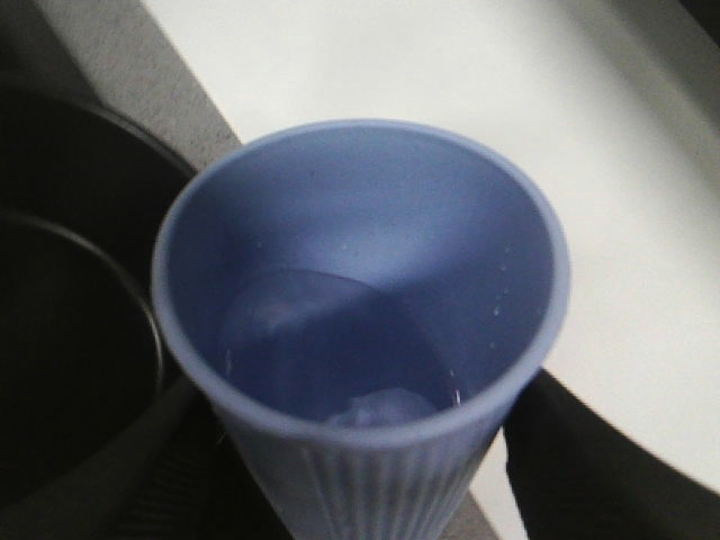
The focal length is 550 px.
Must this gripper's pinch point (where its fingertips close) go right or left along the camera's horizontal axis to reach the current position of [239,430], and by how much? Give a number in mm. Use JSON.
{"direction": "left", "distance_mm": 21}

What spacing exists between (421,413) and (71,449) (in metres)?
0.174

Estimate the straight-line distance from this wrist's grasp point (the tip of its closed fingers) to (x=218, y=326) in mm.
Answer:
44

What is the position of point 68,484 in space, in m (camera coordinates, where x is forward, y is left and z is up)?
(0.078, 0.042, -0.032)

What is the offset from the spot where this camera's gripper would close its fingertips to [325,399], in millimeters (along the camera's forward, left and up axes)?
(51, 12, -11)

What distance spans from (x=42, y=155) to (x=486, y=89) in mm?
252

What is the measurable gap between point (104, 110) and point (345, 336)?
0.492 feet

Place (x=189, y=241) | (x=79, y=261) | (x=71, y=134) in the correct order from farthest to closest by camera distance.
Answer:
(x=79, y=261) > (x=71, y=134) > (x=189, y=241)

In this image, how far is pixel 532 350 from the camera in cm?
9.9

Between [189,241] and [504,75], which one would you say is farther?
[504,75]

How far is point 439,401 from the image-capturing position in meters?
0.167

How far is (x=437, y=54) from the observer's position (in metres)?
0.364

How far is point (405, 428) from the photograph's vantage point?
0.278 ft

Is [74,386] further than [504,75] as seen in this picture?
No

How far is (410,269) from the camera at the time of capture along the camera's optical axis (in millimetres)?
158

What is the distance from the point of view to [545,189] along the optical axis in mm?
350

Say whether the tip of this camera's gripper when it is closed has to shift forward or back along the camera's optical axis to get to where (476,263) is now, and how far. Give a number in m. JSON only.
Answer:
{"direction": "forward", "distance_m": 0.024}

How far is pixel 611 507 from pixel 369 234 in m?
0.100

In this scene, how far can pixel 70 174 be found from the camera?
0.250 meters

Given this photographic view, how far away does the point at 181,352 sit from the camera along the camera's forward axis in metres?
0.095

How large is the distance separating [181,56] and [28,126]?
293 mm

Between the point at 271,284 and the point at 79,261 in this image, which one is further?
the point at 79,261

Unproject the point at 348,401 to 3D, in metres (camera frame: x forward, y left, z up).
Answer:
(0.173, 0.005, -0.045)

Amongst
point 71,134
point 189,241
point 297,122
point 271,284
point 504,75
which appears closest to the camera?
point 189,241

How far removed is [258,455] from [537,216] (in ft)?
0.244

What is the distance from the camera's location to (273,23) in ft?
1.408

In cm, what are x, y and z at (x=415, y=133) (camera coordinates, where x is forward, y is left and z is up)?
(13.6, -1.3, 3.1)
